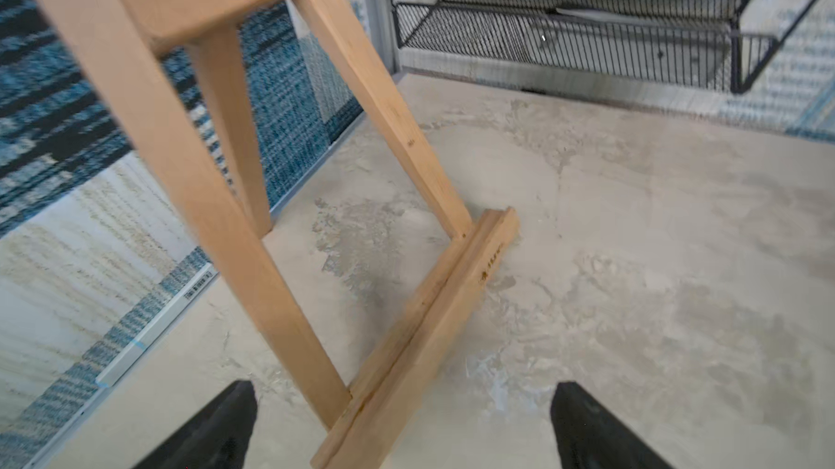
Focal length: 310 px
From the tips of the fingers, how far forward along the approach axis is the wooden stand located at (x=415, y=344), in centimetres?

6.5 cm

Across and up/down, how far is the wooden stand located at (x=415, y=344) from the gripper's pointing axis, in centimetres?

0.4 cm right, then 5.1 cm down

